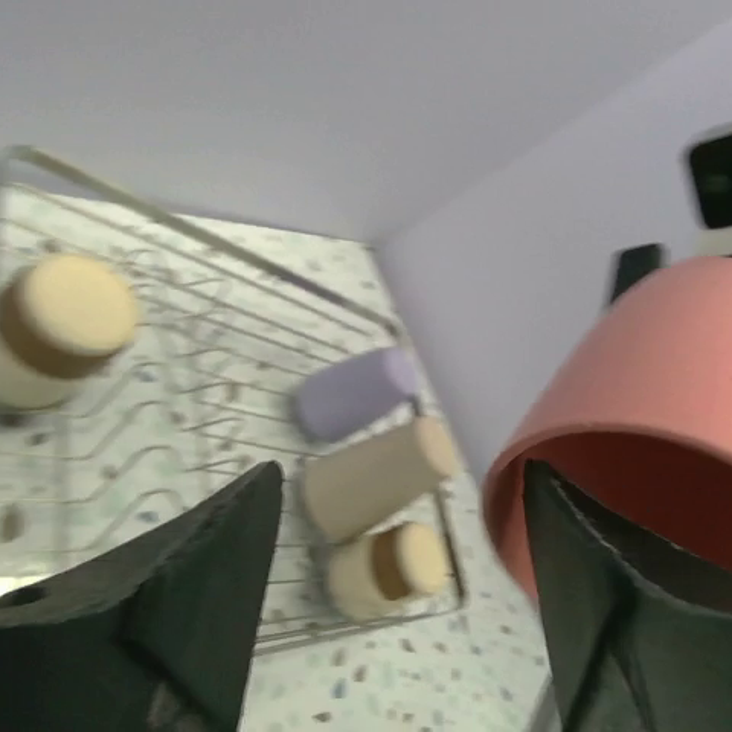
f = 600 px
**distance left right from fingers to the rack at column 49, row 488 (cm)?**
For the fingers to line up with the rack, the hand should shift 24.6 centimeters left.

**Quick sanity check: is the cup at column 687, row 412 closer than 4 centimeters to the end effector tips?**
no

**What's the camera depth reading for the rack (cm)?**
The range from the camera to the rack is 38.8 centimeters.

